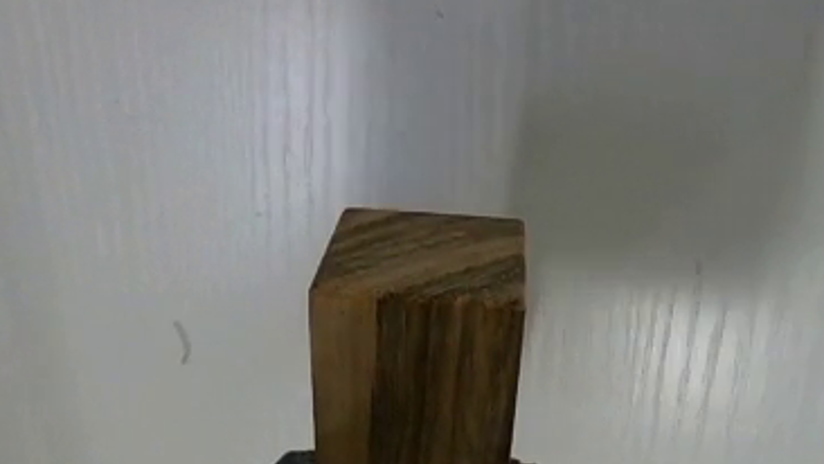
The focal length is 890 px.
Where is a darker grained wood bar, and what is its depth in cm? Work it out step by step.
Location: (415, 302)
Edges: (313, 401), (511, 415)
Size in pixels = √((511 - 313)² + (415 - 401)²) = 198 px
Actual size ≈ 2.9 cm
Depth = focal length · actual size / size in pixels = 890 · 2.9 / 198 = 13.0 cm
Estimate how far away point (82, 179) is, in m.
0.209
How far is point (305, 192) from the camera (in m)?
0.194
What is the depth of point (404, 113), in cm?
18.0
